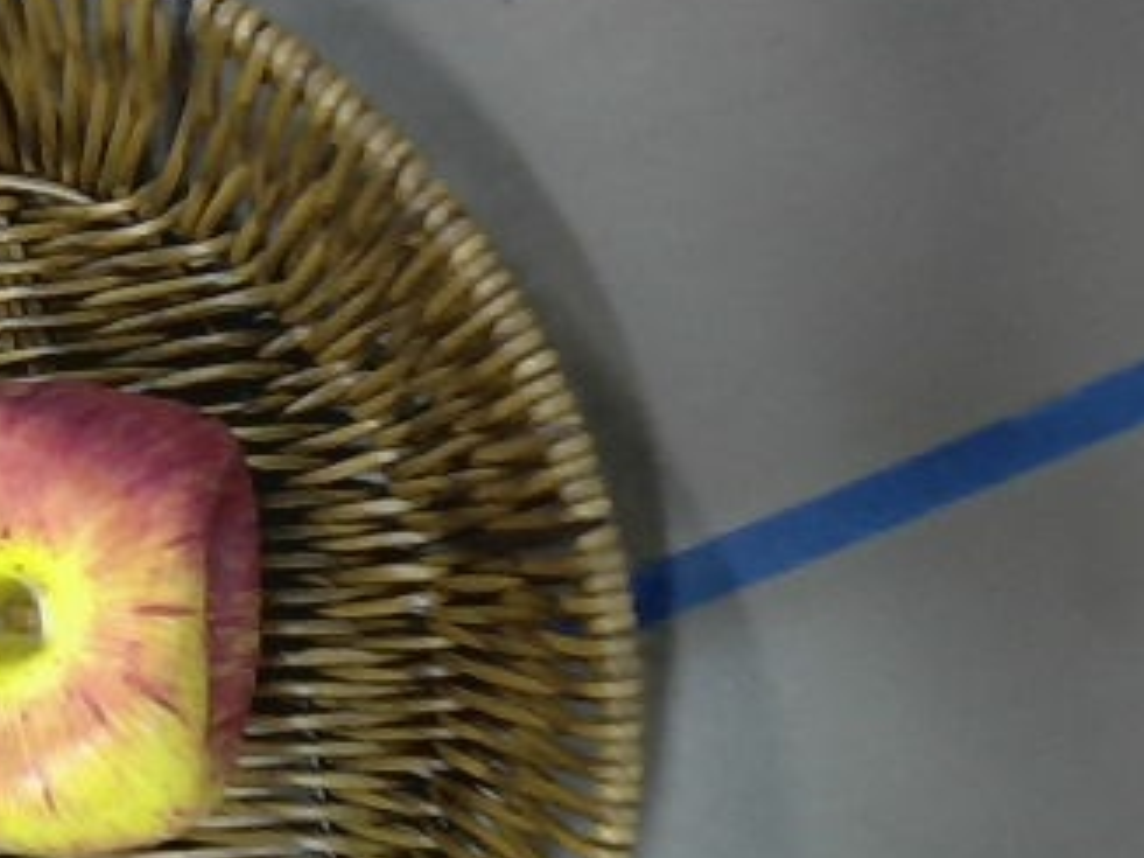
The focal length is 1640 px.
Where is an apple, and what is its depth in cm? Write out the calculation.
Position in the image: (33, 565)
Endpoints: (29, 383), (29, 852)
Apparent size = 852 − 383 = 469 px
Physical size ≈ 6.9 cm
Depth = focal length × physical size / apparent size = 1640 × 6.9 / 469 = 24.1 cm
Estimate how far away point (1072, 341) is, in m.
0.277
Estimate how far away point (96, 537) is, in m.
0.232
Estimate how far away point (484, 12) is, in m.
0.278
